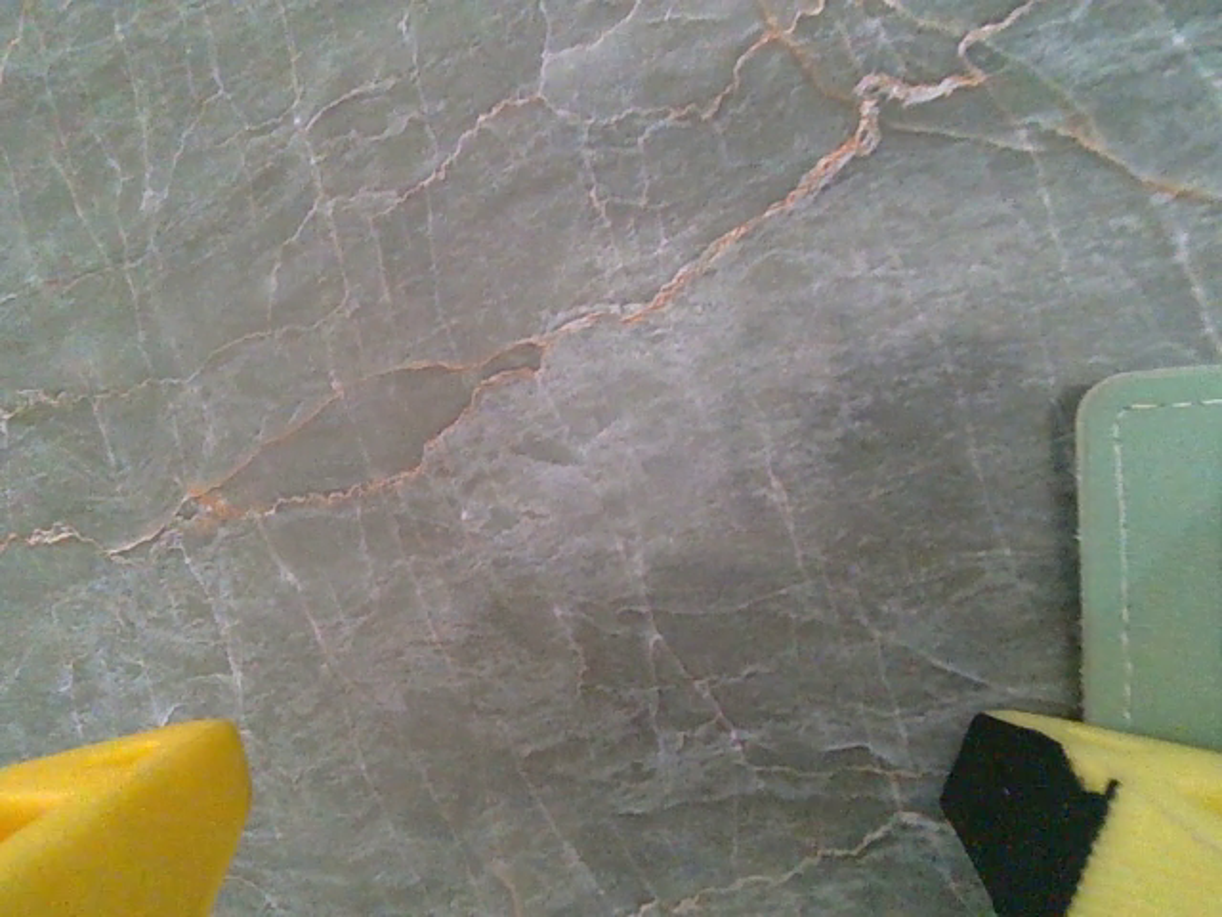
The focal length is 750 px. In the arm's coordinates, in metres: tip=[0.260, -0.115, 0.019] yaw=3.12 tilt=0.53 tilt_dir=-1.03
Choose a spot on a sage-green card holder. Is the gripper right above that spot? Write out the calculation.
Sage-green card holder: pixel (1148, 425)
Where the gripper would land: (640, 703)
Error right in the image: about 0.061 m
Error up in the image: about 0.037 m
Image right, in the arm's axes = (cos(yaw), sin(yaw)) = (cos(3.12), sin(3.12)) = (-1.000, 0.022)
Image up, in the arm's axes = (-sin(yaw), cos(yaw)) = (-0.022, -1.000)
Move = error right * image right + error up * image up = 0.061 * (-1.000, 0.022) + 0.037 * (-0.022, -1.000) = (-0.062, -0.036) m
Target = tip + move = (0.260, -0.115) + (-0.062, -0.036) = (0.198, -0.151) m
Length of the move = sqrt((-0.062)^2 + (-0.036)^2) = 0.072 m
Lined up (within 0.02 m)? 0.072 >= 0.02, so no
